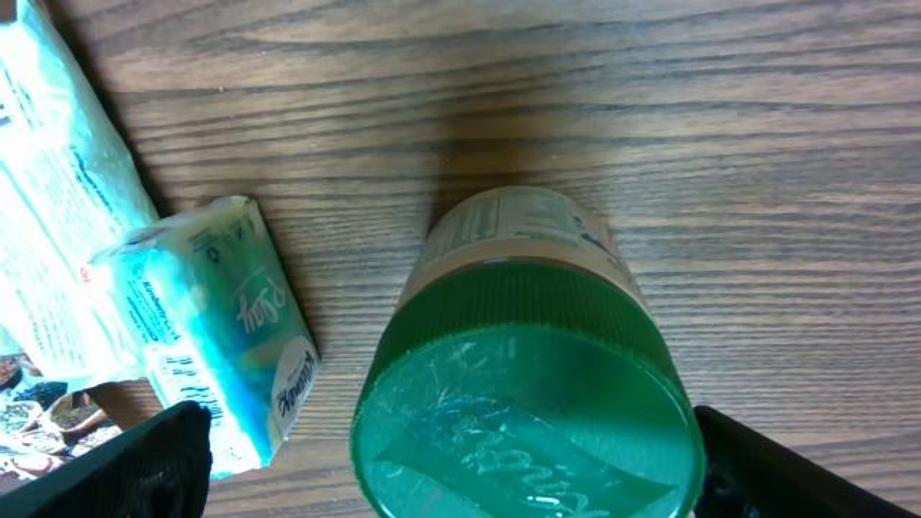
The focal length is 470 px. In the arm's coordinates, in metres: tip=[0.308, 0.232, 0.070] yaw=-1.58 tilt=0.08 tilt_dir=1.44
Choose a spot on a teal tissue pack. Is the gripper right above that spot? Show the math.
Teal tissue pack: pixel (218, 346)
Spot straight below the gripper: (455, 428)
Gap right in the image ≈ -0.070 m
Gap up in the image ≈ -0.006 m (measured parallel to the ground, though from here the point appears above the landing spot)
Image right, in the arm's axes = (cos(yaw), sin(yaw)) = (cos(-1.58), sin(-1.58)) = (-0.009, -1.000)
Image up, in the arm's axes = (-sin(yaw), cos(yaw)) = (1.000, -0.009)
Move = gap right * image right + gap up * image up = -0.070 * (-0.009, -1.000) + (-0.006) * (1.000, -0.009) = (-0.005, 0.070) m
New position = tip + move = (0.308, 0.232) + (-0.005, 0.070) = (0.303, 0.302) m
Length of the move = sqrt((-0.005)^2 + 0.070^2) = 0.070 m
Lined up (within 0.02 m)? 0.070 >= 0.02, so no
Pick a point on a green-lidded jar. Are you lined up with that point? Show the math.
Green-lidded jar: pixel (525, 403)
Spot straight below the gripper: (455, 428)
Gap right in the image ≈ 0.013 m
Gap up in the image ≈ 0.015 m
Image right, in the arm's axes = (cos(yaw), sin(yaw)) = (cos(-1.58), sin(-1.58)) = (-0.009, -1.000)
Image up, in the arm's axes = (-sin(yaw), cos(yaw)) = (1.000, -0.009)
Move = gap right * image right + gap up * image up = 0.013 * (-0.009, -1.000) + 0.015 * (1.000, -0.009) = (0.015, -0.013) m
New position = tip + move = (0.308, 0.232) + (0.015, -0.013) = (0.323, 0.219) m
Length of the move = sqrt(0.015^2 + (-0.013)^2) = 0.01985 m
Lined up (within 0.02 m)? 0.01985 < 0.02, so yes
